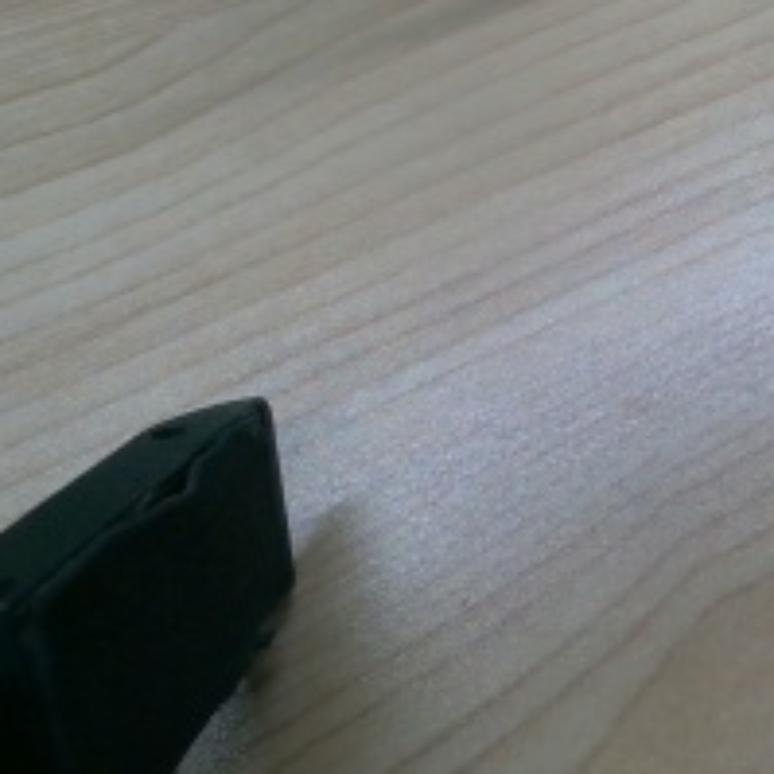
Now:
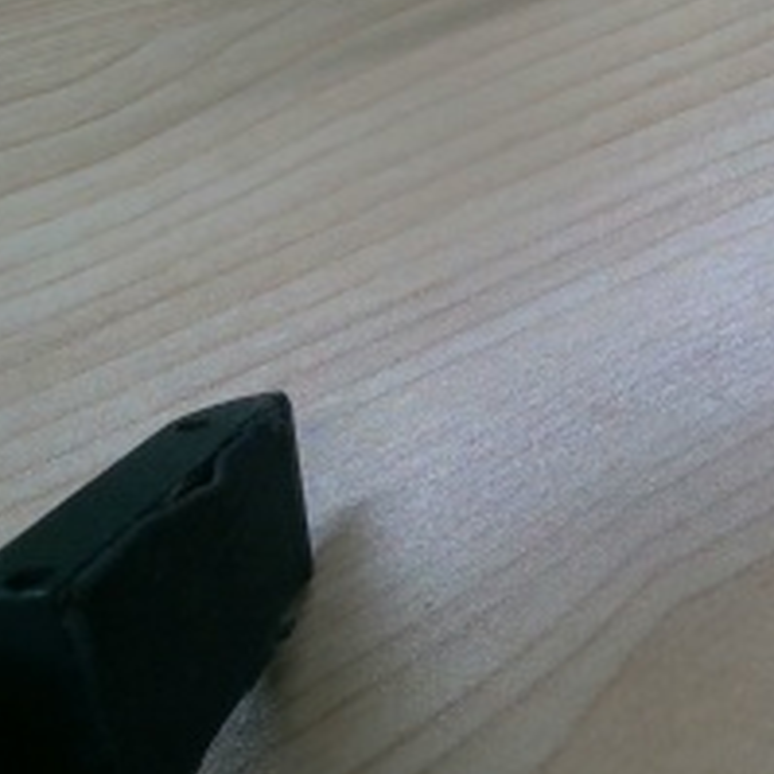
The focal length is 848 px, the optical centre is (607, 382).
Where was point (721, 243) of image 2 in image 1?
[754, 234]
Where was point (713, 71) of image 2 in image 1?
[744, 60]
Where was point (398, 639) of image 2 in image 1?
[435, 636]
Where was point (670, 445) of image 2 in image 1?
[707, 439]
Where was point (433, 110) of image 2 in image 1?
[461, 100]
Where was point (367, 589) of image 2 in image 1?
[402, 585]
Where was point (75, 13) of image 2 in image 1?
[98, 2]
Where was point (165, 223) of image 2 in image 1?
[192, 215]
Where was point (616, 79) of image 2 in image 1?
[645, 68]
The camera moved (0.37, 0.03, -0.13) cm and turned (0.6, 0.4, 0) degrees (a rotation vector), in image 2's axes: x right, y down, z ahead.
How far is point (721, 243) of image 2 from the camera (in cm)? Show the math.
Same point in image 1: (754, 234)
Lens distortion: small
Without the rotation = (754, 234) rotated by (-0.6, -0.4, 0) degrees = (748, 243)
Disparity in x = 748 - 721 = 27 px
Pixels from centre = 748 - 607 = 141 px
Depth = (focal length * move right - pixels from centre * move ahead) / disparity = (848 * 0.37 - 141 * (-0.13)) / 27 = (313.76 - (-18.33)) / 27 = 332.09 / 27 = 12.3 cm
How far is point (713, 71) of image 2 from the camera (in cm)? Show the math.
Same point in image 1: (744, 60)
Lens distortion: small
Without the rotation = (744, 60) rotated by (-0.6, -0.4, 0) degrees = (737, 70)
Disparity in x = 737 - 713 = 24 px
Pixels from centre = 737 - 607 = 130 px
Depth = (focal length * move right - pixels from centre * move ahead) / disparity = (848 * 0.37 - 130 * (-0.13)) / 24 = (313.76 - (-16.9)) / 24 = 330.66 / 24 = 13.8 cm
